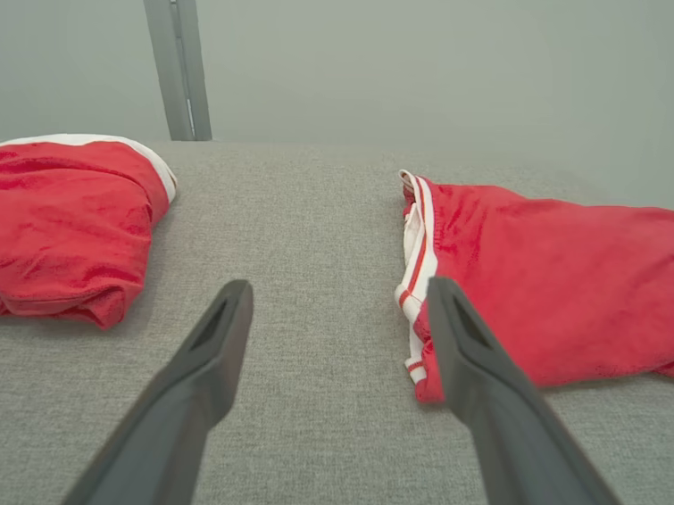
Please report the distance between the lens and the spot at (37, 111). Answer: Roughly 63 cm from the viewpoint.
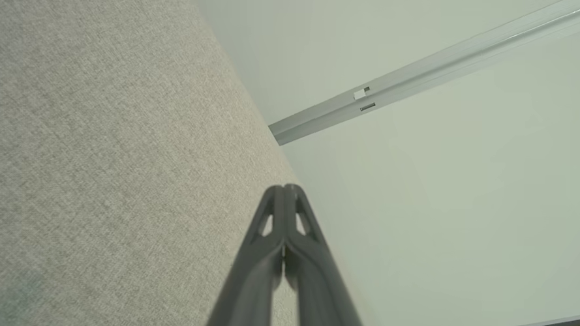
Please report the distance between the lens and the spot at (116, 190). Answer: Roughly 17 cm from the viewpoint.
